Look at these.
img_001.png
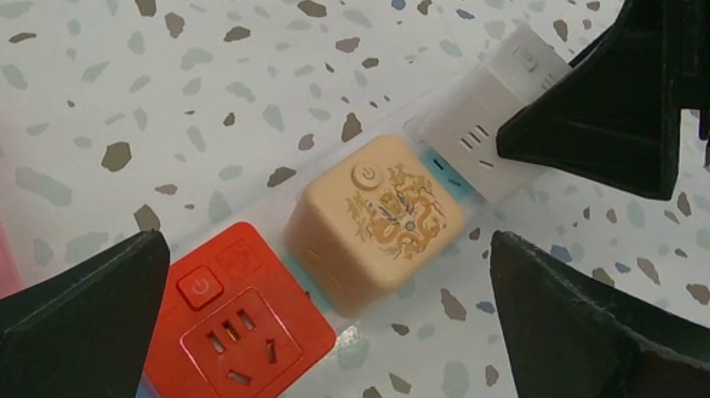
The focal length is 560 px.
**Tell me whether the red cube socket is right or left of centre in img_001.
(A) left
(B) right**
(A)

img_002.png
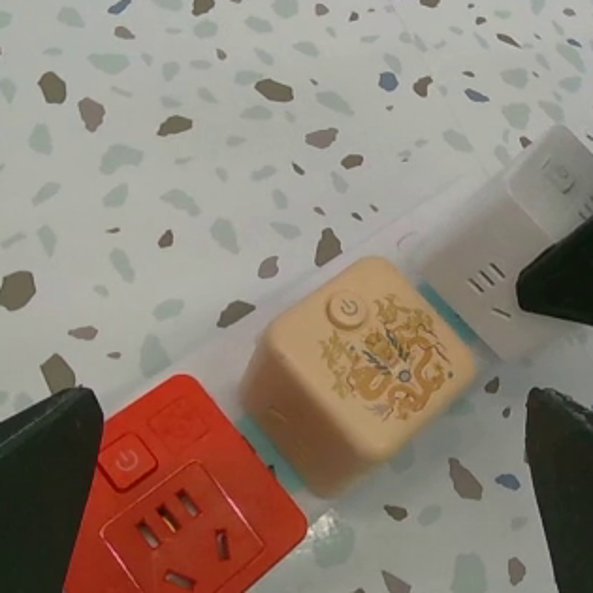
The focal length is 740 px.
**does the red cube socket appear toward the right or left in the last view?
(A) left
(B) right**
(A)

